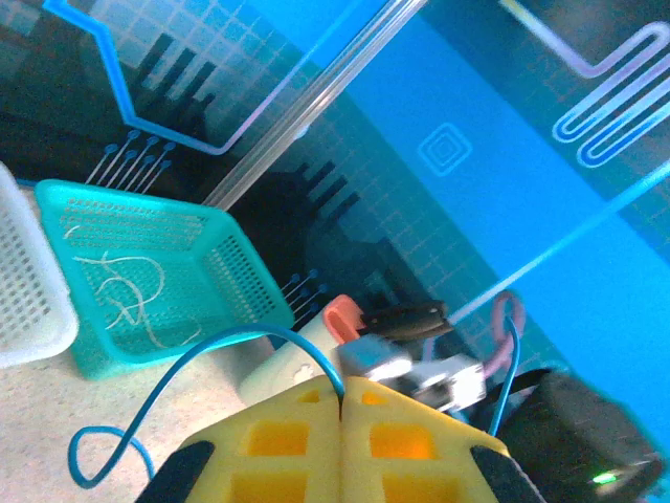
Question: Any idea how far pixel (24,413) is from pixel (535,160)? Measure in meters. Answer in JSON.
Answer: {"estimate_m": 0.744}

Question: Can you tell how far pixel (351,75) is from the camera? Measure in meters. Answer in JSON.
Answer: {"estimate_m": 0.791}

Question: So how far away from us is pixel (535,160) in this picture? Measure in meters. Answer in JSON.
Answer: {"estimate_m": 0.647}

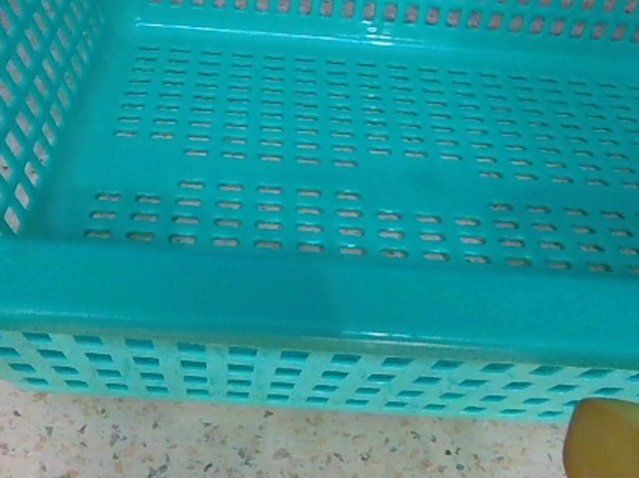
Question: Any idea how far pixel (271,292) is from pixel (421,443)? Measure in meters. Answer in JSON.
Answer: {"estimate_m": 0.113}

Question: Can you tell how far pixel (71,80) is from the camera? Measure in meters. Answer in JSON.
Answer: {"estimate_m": 0.233}

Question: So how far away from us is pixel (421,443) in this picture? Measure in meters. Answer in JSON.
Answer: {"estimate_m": 0.180}

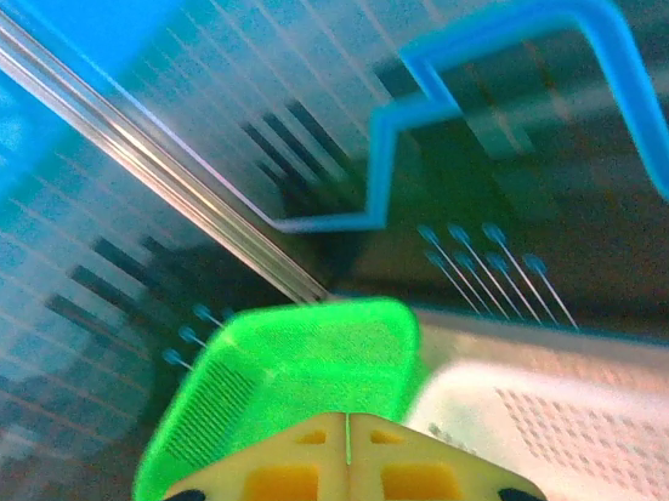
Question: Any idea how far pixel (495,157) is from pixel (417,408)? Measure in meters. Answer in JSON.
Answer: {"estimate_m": 0.188}

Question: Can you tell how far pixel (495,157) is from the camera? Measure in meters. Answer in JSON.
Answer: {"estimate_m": 0.312}

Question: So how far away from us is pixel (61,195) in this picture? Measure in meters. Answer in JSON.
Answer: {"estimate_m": 0.580}

